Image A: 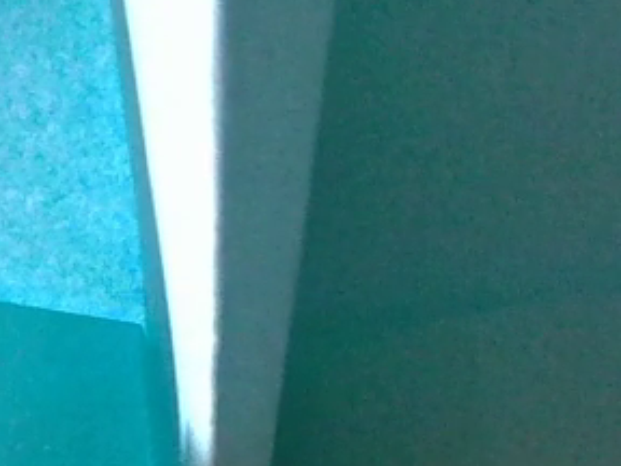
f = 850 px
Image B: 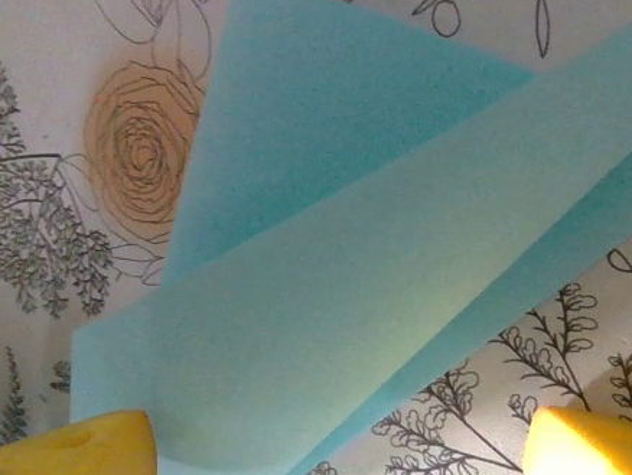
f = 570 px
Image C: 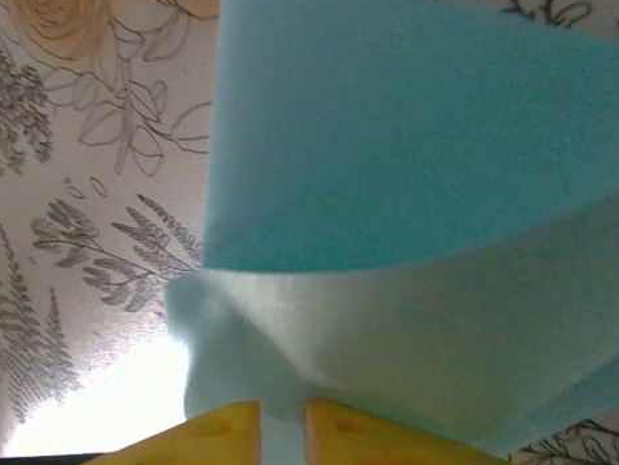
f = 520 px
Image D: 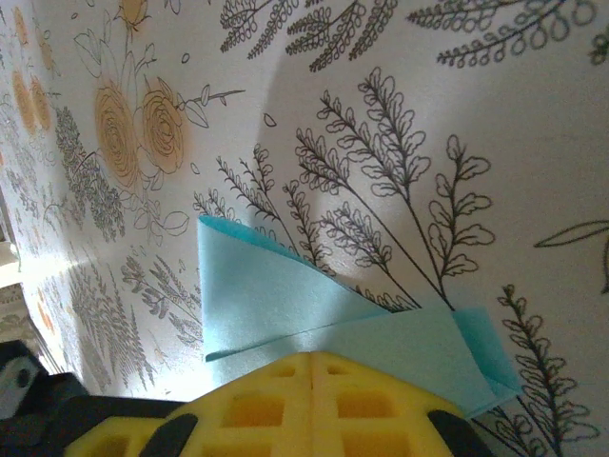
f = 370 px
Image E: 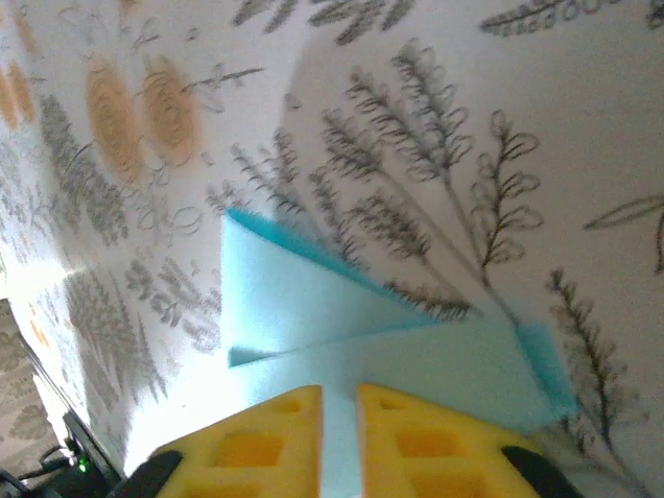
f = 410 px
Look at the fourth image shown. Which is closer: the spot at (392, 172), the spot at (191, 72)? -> Should be the spot at (392, 172).
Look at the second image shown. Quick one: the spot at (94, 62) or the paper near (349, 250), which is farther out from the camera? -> The farther one is the spot at (94, 62).
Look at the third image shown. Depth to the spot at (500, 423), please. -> I'd say 75 mm.
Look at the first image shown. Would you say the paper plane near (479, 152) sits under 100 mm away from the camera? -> yes
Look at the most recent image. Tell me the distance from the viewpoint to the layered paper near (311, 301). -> Roughly 97 mm from the viewpoint.
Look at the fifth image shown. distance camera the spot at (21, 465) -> 674 mm from the camera.
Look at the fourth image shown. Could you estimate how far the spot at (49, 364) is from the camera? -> 562 mm from the camera.
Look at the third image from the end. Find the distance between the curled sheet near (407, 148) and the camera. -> Maybe 68 mm.
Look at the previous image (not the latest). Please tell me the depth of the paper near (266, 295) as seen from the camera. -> Estimated at 96 mm.
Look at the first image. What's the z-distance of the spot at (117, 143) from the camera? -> I'd estimate 86 mm.
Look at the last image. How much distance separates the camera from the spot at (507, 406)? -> 70 mm, roughly.
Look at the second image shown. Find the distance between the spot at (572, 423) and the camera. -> Estimated at 81 mm.
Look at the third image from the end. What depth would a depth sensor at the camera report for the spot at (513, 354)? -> Maybe 69 mm.
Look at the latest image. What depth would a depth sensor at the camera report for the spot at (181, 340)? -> It's roughly 165 mm from the lens.
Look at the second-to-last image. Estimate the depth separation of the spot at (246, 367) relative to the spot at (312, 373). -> Looks like 35 mm.
